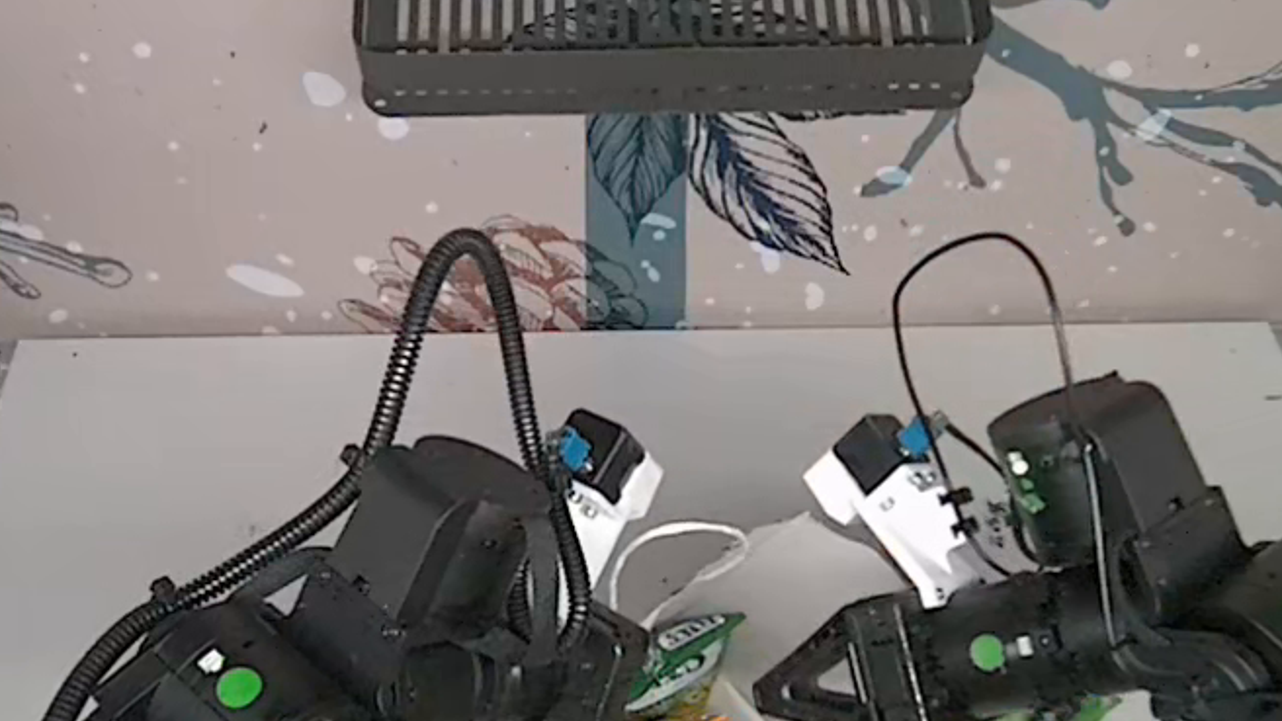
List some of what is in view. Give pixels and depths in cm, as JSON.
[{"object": "black wire basket", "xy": [544, 20], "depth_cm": 106.7}]
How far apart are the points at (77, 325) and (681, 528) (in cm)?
80.7
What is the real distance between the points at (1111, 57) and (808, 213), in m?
0.259
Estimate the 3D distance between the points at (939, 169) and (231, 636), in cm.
83.4
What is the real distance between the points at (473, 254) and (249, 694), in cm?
18.9
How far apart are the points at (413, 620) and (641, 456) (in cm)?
15.2
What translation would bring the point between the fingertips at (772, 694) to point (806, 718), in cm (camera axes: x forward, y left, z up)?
-3.7, -1.0, -0.5
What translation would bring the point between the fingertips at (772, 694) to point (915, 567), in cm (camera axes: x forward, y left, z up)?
-6.7, -5.4, 6.7
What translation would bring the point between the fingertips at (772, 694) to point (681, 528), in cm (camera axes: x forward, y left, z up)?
-5.7, 4.9, 8.4
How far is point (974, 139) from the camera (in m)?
1.134
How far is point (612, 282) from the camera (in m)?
1.236
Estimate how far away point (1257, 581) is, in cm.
50.8
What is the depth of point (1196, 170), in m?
1.151
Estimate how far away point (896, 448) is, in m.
0.647
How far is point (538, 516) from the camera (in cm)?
52.3
